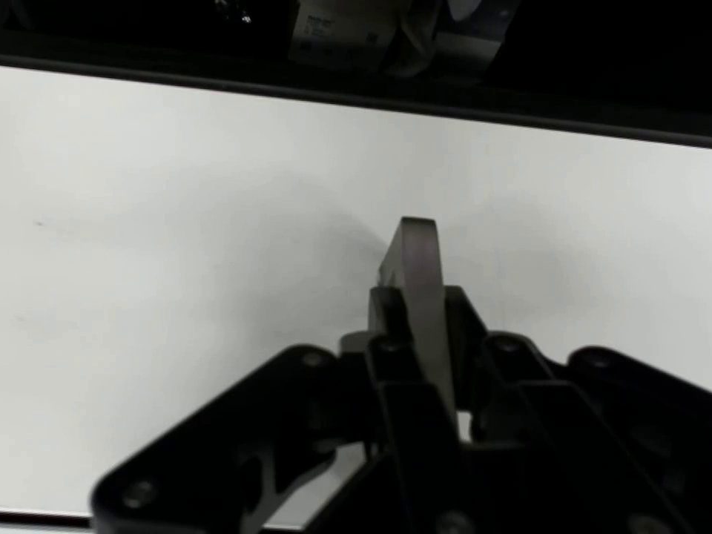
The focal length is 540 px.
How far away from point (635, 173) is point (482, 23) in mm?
354

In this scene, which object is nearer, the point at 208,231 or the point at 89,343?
the point at 89,343

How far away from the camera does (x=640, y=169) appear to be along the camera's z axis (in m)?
0.244

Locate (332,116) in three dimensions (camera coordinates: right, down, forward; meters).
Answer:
(-0.010, -0.064, 0.231)

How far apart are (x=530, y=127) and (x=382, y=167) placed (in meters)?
0.072

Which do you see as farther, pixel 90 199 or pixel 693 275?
pixel 693 275

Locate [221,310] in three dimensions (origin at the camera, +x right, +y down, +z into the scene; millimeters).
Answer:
(-46, 15, 183)

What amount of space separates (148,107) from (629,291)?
0.203 metres

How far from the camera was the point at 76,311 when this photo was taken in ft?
0.570

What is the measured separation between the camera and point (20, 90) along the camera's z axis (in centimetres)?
21.2

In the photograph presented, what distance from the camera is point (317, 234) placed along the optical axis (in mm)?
204

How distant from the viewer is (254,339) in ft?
0.589

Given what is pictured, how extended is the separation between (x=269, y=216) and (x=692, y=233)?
0.172m

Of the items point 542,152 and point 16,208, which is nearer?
point 16,208

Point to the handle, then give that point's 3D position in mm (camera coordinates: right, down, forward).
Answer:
[421,255], at (20, -3, 167)

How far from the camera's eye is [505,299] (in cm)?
20.4

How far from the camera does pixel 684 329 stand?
0.209m

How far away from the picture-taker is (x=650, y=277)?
0.218 meters
